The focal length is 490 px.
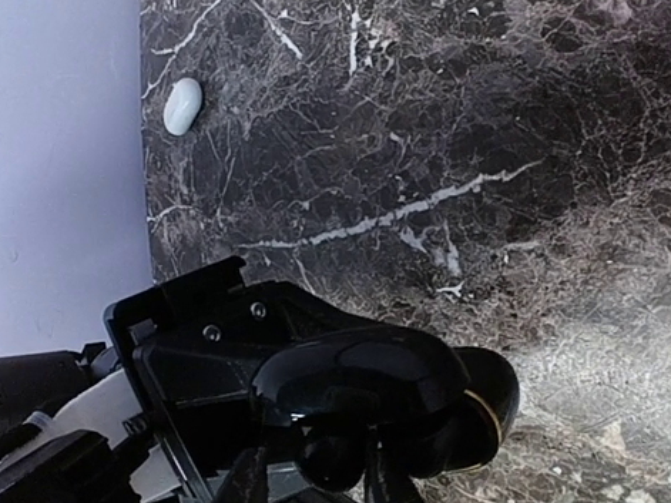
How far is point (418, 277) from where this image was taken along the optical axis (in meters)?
0.260

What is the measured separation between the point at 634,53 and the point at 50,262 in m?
0.665

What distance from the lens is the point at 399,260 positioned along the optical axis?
270 mm

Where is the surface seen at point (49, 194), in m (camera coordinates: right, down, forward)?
(-0.382, -0.072, 0.572)

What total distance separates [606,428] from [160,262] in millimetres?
535

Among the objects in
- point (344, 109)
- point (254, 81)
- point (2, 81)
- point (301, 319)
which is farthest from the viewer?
point (2, 81)

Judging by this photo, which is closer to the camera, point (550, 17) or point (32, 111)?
point (550, 17)

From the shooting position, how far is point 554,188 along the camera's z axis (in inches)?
7.55

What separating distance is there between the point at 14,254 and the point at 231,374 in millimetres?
571

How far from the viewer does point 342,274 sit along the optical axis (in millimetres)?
312

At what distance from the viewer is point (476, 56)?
0.688 feet

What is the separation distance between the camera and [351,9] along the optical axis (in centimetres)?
26.7

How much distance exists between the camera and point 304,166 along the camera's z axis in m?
0.326

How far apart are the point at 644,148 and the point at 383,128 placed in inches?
5.63

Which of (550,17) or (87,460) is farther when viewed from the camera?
(550,17)

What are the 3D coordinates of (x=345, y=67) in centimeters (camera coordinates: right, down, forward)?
(0.7, -11.1, 28.0)

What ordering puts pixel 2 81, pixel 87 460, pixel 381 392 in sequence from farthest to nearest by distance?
pixel 2 81, pixel 87 460, pixel 381 392

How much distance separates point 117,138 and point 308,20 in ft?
1.419

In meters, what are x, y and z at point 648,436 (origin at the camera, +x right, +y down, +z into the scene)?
(0.132, 0.079, 0.167)

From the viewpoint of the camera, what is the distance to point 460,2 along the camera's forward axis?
20.9 centimetres

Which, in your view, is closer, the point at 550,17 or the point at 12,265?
the point at 550,17

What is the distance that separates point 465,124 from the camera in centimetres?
22.2

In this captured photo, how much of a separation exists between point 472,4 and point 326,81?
0.115 metres
